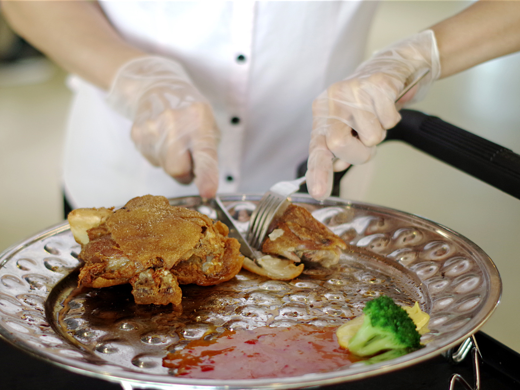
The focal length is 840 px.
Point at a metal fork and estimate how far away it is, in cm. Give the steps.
Pixel: (284, 190)
Opposite edges: (247, 234), (429, 69)
Span in pixels = sqrt((429 - 247)^2 + (234 - 69)^2) = 246 px
Physical span ≈ 19.5 cm
Depth = focal length * physical span / span in pixels = 840 * 19.5 / 246 = 66.6 cm
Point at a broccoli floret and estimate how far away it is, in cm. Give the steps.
Pixel: (385, 330)
Opposite edges: (350, 339), (413, 323)
Span in pixels = sqrt((413 - 350)^2 + (339 - 323)^2) = 65 px
Physical span ≈ 4.1 cm
Depth = focal length * physical span / span in pixels = 840 * 4.1 / 65 = 53.0 cm
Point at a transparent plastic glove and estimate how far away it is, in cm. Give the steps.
Pixel: (366, 107)
Opposite edges: (306, 181), (431, 30)
Span in pixels = sqrt((431 - 306)^2 + (181 - 30)^2) = 196 px
Physical span ≈ 16.1 cm
Depth = focal length * physical span / span in pixels = 840 * 16.1 / 196 = 69.0 cm
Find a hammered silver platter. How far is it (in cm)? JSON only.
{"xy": [239, 302], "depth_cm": 59.9}
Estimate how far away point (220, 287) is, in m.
0.622
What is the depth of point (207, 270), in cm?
61.7
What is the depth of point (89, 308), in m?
0.596
